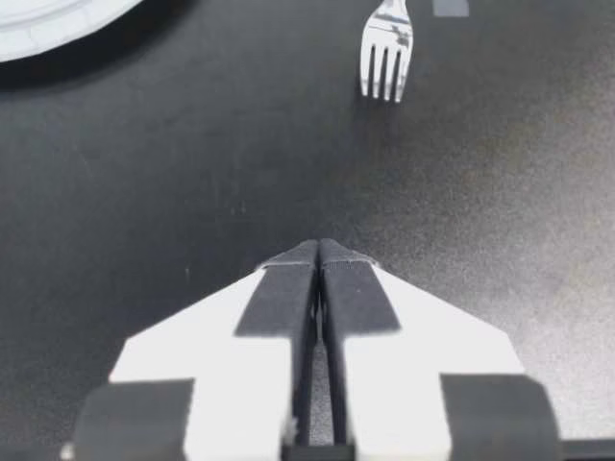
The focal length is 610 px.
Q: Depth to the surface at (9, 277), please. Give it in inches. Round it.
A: 11 inches
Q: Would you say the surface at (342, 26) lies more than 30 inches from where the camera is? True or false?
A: false
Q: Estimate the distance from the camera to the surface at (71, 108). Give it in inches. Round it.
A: 12 inches
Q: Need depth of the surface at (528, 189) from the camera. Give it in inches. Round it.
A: 12 inches
